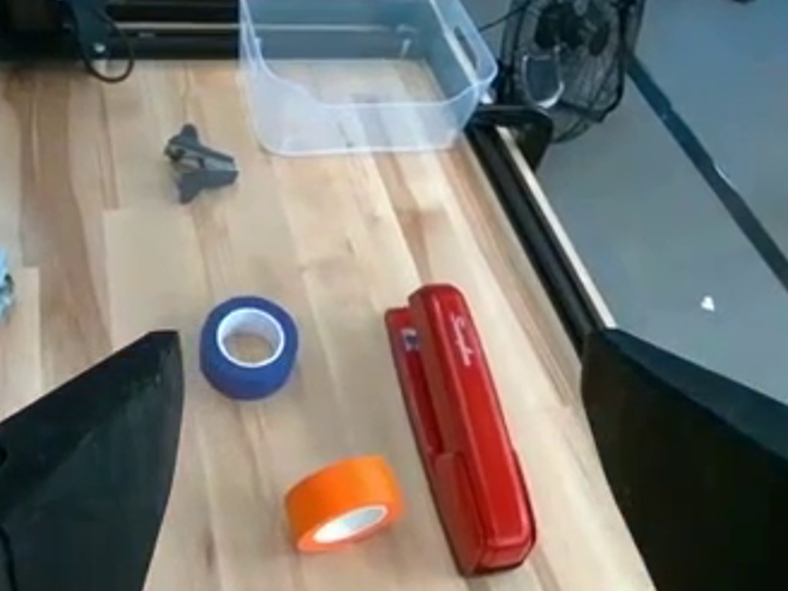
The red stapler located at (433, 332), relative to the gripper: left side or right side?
The red stapler? right.
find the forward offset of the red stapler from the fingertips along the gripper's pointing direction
Close to 13.2 inches.
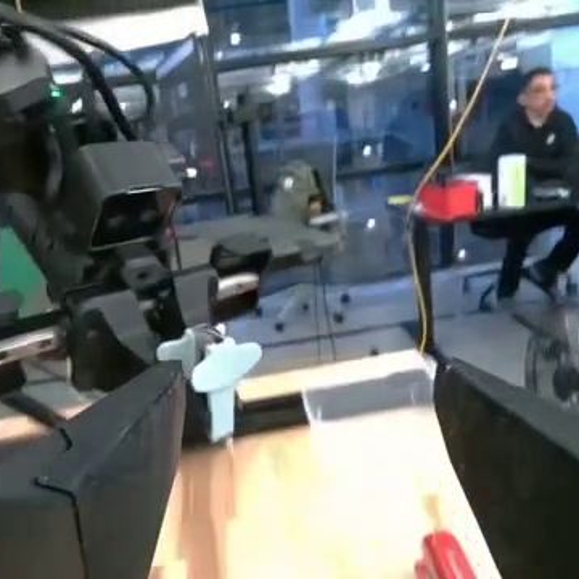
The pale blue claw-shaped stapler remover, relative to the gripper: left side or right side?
The pale blue claw-shaped stapler remover? left.
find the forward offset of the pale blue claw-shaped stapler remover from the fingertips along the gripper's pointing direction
Close to 4.0 inches.
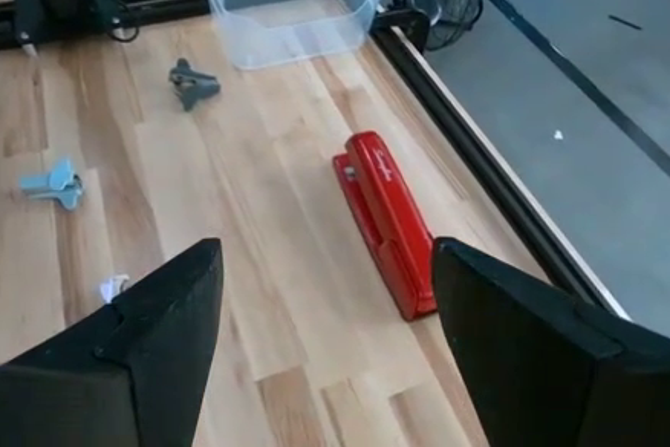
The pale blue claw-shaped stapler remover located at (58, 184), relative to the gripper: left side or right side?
The pale blue claw-shaped stapler remover located at (58, 184)? left.
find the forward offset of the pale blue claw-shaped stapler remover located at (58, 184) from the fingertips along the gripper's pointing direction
Close to 12.6 inches.
